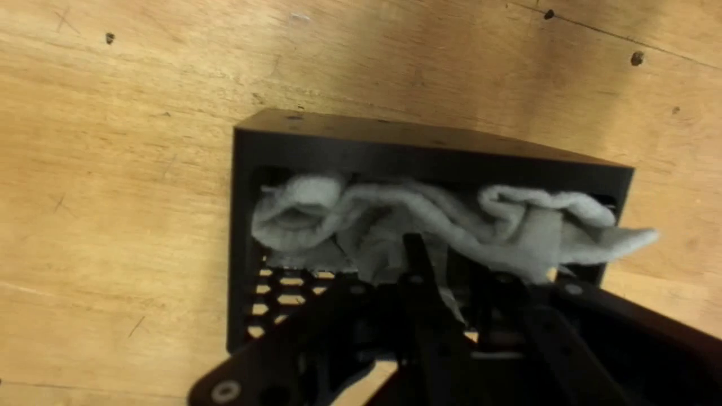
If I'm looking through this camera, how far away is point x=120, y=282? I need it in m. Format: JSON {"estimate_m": 0.26}
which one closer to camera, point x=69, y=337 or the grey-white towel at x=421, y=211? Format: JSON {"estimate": "grey-white towel at x=421, y=211"}
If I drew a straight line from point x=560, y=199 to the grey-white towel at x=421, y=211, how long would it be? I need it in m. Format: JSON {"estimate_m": 0.05}
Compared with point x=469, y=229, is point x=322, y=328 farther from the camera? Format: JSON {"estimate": false}
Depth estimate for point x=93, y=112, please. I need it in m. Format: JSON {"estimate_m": 0.23}
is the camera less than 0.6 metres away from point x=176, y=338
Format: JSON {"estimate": true}
